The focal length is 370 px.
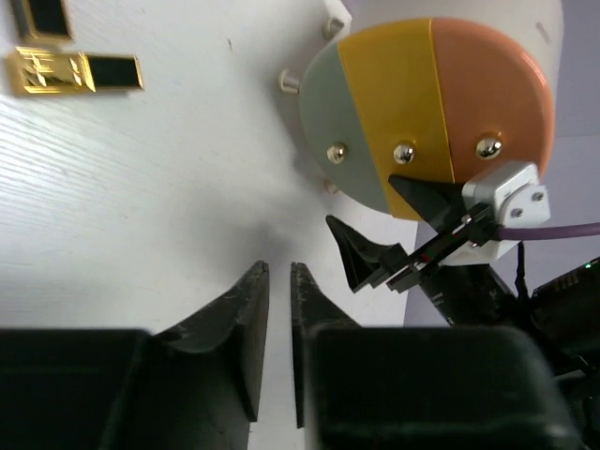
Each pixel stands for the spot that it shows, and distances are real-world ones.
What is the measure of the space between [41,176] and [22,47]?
0.253 ft

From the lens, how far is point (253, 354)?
101 mm

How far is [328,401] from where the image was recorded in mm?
34

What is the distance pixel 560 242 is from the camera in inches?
27.52

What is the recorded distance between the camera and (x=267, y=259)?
1.369ft

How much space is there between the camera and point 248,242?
0.391 m

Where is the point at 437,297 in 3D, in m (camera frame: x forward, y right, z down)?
(0.297, 0.117, 0.056)

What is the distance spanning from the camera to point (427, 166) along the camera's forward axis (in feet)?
1.184

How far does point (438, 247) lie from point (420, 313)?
0.599 m

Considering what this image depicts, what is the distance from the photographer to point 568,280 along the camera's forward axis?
9.85 inches

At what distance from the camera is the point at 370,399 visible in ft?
0.100

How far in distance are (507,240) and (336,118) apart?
0.214 meters

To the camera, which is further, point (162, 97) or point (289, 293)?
point (289, 293)

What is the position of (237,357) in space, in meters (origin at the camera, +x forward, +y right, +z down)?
(0.073, -0.011, 0.026)

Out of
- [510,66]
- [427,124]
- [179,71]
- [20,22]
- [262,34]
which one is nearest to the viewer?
[20,22]

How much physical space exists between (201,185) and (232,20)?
0.161m

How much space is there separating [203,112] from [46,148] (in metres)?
0.134

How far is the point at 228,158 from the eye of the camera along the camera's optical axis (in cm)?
35.8

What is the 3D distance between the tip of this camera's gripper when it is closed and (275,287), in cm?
28.7

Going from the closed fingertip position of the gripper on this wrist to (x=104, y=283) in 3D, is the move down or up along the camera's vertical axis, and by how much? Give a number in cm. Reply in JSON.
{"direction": "down", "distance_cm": 2.4}

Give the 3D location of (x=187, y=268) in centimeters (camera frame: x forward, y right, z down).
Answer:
(33.1, -9.5, 3.6)

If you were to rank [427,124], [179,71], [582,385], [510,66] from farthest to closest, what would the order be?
1. [427,124]
2. [179,71]
3. [510,66]
4. [582,385]

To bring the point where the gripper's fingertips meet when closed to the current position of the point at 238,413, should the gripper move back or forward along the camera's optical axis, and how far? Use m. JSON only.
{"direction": "back", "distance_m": 0.073}

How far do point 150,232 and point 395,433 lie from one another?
29.7 centimetres

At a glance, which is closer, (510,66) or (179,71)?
(510,66)

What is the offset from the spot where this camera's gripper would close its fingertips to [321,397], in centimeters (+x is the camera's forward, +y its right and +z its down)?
(-11.1, 0.8, 0.1)

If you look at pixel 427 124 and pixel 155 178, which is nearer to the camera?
pixel 155 178
